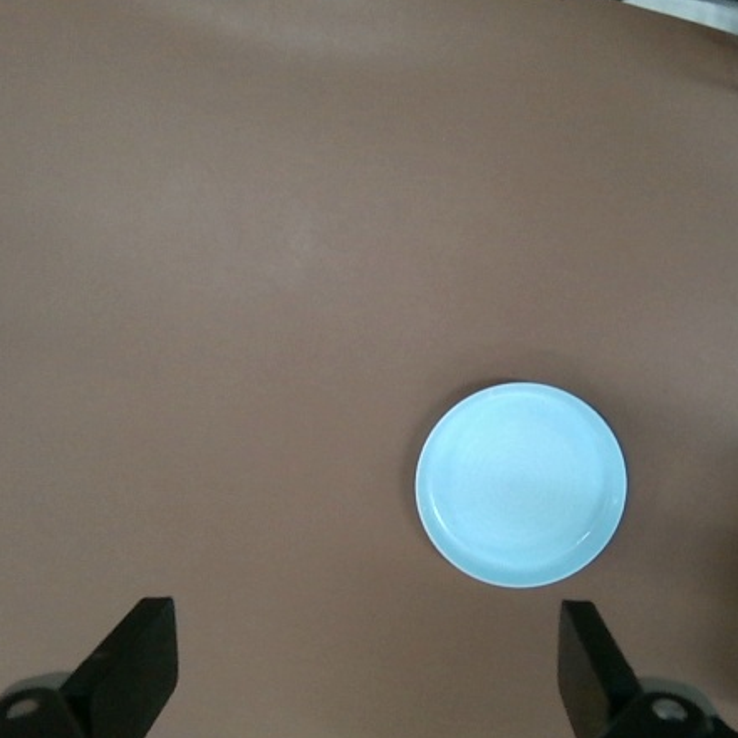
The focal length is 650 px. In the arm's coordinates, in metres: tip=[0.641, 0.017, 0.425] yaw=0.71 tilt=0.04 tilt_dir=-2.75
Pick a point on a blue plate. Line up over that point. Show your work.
Blue plate: pixel (520, 467)
Where the gripper would land: (414, 423)
Offset right in the picture ≈ 0.095 m
Offset up in the picture ≈ -0.041 m
Picture right, in the arm's axes = (cos(yaw), sin(yaw)) = (cos(0.71), sin(0.71)) = (0.758, 0.652)
Picture up, in the arm's axes = (-sin(yaw), cos(yaw)) = (-0.652, 0.758)
Move = offset right · picture right + offset up · picture up = 0.095 · (0.758, 0.652) + (-0.041) · (-0.652, 0.758) = (0.099, 0.031) m
New position = tip + move = (0.641, 0.017) + (0.099, 0.031) = (0.740, 0.048) m
Length of the move = √(0.099² + 0.031²) = 0.104 m
Already lined up (within 0.02 m)? 0.104 ≥ 0.02, so no
